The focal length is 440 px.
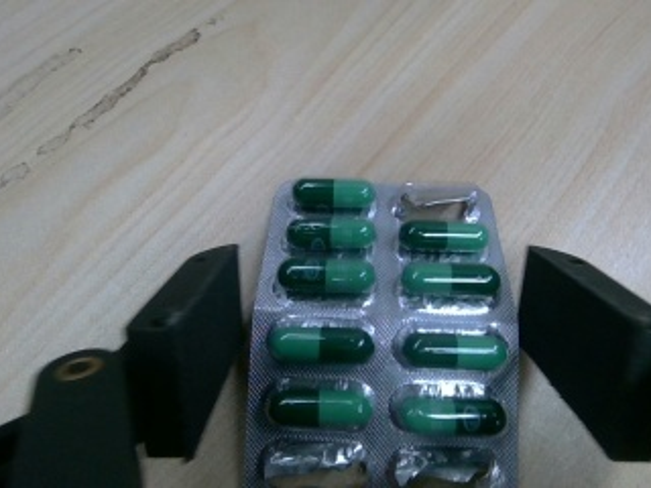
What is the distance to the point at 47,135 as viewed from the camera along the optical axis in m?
0.130

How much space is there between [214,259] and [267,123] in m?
0.058

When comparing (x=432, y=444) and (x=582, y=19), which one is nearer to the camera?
(x=432, y=444)

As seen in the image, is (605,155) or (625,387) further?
(605,155)

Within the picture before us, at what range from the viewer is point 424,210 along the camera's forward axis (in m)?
0.111

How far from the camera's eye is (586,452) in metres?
0.097

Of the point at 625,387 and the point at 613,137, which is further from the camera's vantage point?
the point at 613,137

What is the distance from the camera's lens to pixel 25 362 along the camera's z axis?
4.21 inches

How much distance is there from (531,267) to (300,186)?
57mm

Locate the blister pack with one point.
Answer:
(379, 336)

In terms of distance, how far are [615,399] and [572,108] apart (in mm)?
96

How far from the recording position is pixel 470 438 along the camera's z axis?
3.06 inches

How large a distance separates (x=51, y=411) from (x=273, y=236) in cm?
6.1

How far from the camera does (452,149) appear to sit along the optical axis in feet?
0.411

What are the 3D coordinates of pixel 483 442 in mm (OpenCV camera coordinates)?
(29, 36, 79)

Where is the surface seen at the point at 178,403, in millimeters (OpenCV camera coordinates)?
(-22, 24, 66)

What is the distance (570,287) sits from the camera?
7.6 centimetres

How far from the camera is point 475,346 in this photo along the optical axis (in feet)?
0.299
